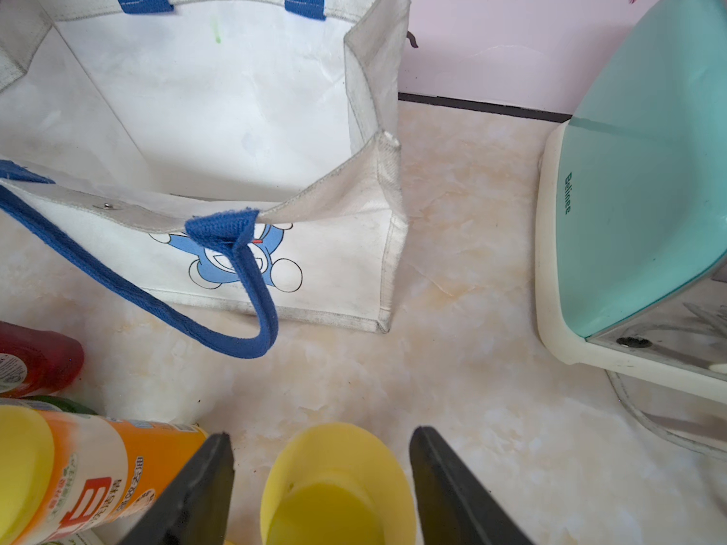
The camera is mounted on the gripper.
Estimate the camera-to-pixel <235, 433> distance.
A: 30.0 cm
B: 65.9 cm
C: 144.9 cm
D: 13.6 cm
A: 30.0 cm
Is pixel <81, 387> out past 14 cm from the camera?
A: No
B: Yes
B: Yes
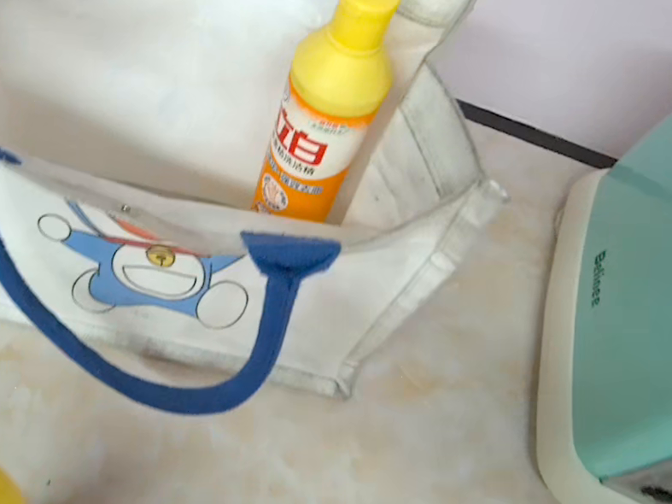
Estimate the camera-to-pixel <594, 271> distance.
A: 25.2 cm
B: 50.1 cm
B: 50.1 cm
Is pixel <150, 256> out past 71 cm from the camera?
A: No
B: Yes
A: No
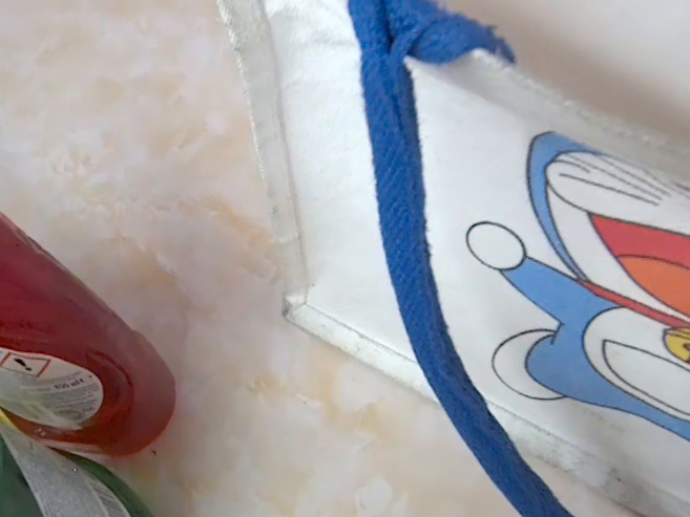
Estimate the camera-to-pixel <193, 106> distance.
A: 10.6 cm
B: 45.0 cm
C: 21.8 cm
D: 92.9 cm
B: 45.0 cm
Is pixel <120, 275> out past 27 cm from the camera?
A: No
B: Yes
B: Yes
